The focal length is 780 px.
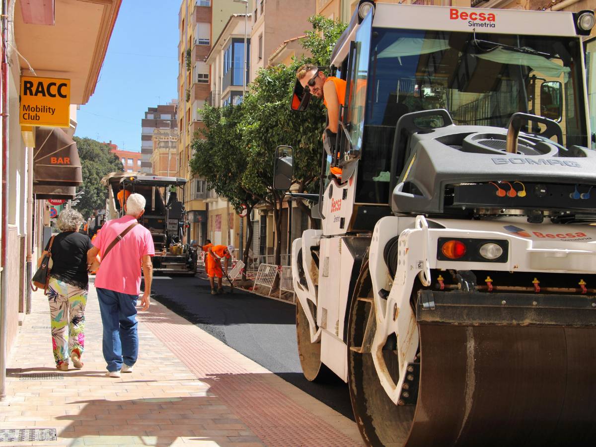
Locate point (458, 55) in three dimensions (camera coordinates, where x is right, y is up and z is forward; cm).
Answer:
(125, 130, 605)

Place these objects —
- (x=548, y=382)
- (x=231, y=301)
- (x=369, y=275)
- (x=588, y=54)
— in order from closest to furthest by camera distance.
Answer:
1. (x=548, y=382)
2. (x=369, y=275)
3. (x=588, y=54)
4. (x=231, y=301)

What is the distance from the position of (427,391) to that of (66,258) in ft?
16.0

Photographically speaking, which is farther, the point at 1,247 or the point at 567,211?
the point at 1,247

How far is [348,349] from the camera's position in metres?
5.30

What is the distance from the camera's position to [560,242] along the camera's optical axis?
4.33 meters

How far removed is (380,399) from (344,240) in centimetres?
123

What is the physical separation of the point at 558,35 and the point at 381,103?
1577 millimetres

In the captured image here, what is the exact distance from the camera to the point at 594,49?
241 inches

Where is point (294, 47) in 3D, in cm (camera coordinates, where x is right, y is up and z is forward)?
(-16, 866, 3834)

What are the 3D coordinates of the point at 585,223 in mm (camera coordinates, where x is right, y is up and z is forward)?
(1774, -2, 4793)

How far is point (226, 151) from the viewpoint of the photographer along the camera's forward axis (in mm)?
31656

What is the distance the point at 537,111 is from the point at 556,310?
2.33m

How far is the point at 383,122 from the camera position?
229 inches

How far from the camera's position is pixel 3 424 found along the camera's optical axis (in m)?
5.55

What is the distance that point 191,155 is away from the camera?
64250mm

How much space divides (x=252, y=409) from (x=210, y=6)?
61995mm

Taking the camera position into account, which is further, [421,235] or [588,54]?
[588,54]

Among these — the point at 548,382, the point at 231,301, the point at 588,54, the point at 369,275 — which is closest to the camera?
the point at 548,382

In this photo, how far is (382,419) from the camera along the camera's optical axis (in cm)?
507

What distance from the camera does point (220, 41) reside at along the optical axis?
5575 cm

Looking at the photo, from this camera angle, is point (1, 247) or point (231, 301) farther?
point (231, 301)

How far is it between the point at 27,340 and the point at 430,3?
15905 mm
